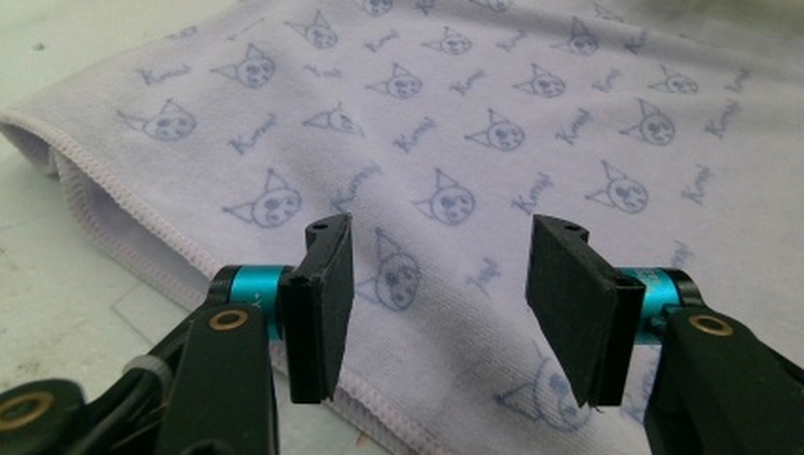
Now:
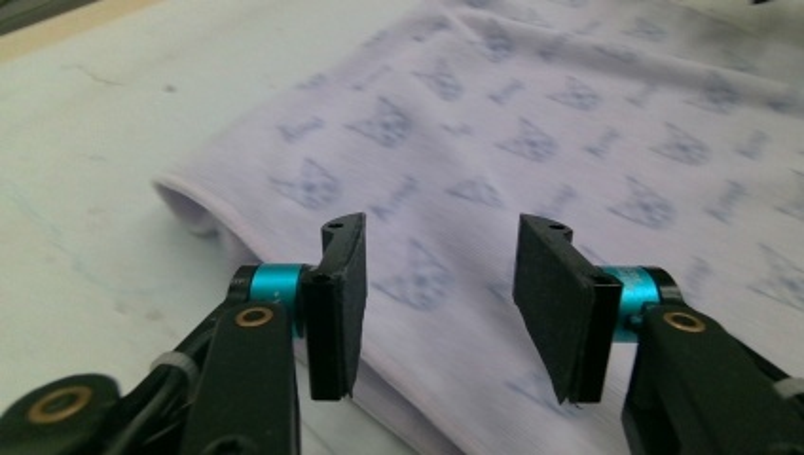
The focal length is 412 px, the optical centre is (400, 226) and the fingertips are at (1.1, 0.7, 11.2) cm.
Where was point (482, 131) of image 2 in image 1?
[354, 75]
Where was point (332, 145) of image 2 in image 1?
[194, 86]
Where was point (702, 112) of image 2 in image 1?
[567, 55]
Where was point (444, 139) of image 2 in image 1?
[307, 78]
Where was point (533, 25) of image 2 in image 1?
out of view
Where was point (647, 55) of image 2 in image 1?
[516, 5]
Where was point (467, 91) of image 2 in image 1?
[342, 41]
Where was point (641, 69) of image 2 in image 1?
[513, 17]
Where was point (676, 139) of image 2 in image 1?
[538, 77]
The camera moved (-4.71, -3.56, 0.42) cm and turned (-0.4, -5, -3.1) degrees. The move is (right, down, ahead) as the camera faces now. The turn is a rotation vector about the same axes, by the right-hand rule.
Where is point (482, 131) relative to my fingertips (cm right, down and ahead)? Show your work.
Match in image 1: (354, 75)
Lens distortion: small
Without the rotation = (354, 75) rotated by (0.4, 5, 3.1) degrees = (398, 71)
Parallax in x = 398 − 482 = -84 px
Pixels from centre = 398 − 400 = -2 px
Depth = (focal length × move right − pixels from centre × move ahead) / parallax = (412 × (-4.71) − (-2) × 0.42) / (-84) = (-1940.52 − (-0.84)) / (-84) = -1939.68 / (-84) = 23.1 cm
Right of the camera = (x − centre x) × depth / focal length = (482 − 400) × 23.1 / 412 = 4.6 cm
Down from the camera = (y − centre y) × depth / focal length = (131 − 226) × 23.1 / 412 = -5.3 cm
Offset = (right, down, depth) − fingertips = (4.6, -5.3, 23.1) − (1.1, 0.7, 11.2) = (3.5, -6.0, 11.9) cm
Between the fingers? no
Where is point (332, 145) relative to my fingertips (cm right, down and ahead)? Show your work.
Match in image 1: (194, 86)
Lens distortion: small
Without the rotation = (194, 86) rotated by (0.4, 5, 3.1) degrees = (244, 78)
Parallax in x = 244 − 332 = -88 px
Pixels from centre = 244 − 400 = -156 px
Depth = (focal length × move right − pixels from centre × move ahead) / parallax = (412 × (-4.71) − (-156) × 0.42) / (-88) = (-1940.52 − (-65.52)) / (-88) = -1875 / (-88) = 21.3 cm
Right of the camera = (x − centre x) × depth / focal length = (332 − 400) × 21.3 / 412 = -3.5 cm
Down from the camera = (y − centre y) × depth / focal length = (145 − 226) × 21.3 / 412 = -4.2 cm
Offset = (right, down, depth) − fingertips = (-3.5, -4.2, 21.3) − (1.1, 0.7, 11.2) = (-4.6, -4.9, 10.1) cm
Between the fingers? no
